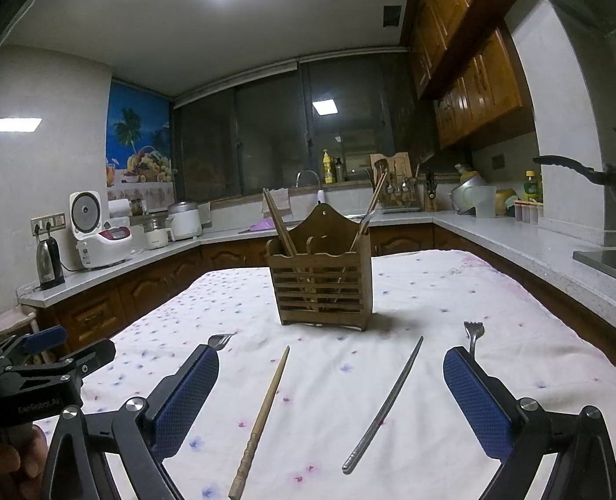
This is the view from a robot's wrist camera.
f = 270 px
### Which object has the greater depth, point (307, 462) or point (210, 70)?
point (210, 70)

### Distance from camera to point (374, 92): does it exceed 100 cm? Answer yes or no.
yes

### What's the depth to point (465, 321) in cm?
33.7

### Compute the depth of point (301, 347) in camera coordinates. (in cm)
34.9

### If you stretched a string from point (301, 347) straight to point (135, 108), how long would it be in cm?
251.2

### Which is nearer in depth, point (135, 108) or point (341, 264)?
point (341, 264)

